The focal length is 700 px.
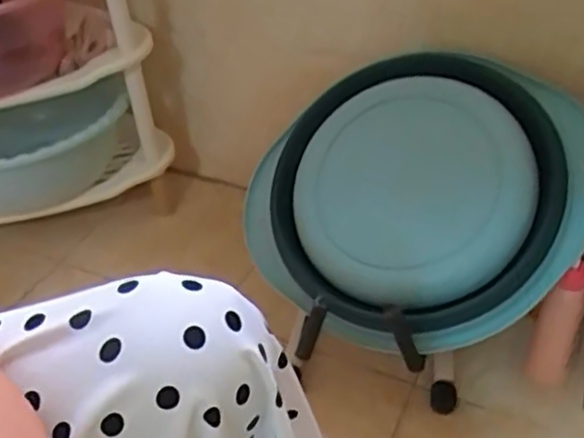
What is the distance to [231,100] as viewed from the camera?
3.750ft

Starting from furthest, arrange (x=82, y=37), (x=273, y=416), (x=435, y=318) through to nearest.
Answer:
(x=82, y=37), (x=435, y=318), (x=273, y=416)

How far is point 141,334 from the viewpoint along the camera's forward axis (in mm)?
354

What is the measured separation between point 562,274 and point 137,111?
0.66 m

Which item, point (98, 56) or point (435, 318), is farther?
point (98, 56)

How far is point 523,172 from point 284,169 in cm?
28.0

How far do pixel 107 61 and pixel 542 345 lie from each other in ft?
2.26

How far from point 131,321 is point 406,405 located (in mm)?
607

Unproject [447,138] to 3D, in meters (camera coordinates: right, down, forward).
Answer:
(0.188, -0.097, 0.849)

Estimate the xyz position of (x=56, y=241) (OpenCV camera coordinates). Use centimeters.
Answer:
(-41.6, 4.0, 122.6)

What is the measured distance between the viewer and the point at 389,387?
2.959ft

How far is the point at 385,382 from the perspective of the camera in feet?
2.96

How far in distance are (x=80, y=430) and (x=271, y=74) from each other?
0.80m

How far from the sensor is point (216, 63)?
1111mm

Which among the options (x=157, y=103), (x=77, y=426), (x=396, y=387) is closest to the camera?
(x=77, y=426)

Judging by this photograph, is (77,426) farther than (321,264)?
No

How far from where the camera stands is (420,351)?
77.3cm

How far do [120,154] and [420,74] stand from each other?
56.6cm

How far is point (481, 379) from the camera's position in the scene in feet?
2.93

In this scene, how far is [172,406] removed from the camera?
1.142 ft

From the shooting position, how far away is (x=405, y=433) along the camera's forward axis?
0.85 meters

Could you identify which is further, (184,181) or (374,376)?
(184,181)

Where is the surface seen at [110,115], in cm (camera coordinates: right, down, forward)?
(-26.9, -15.4, 103.4)
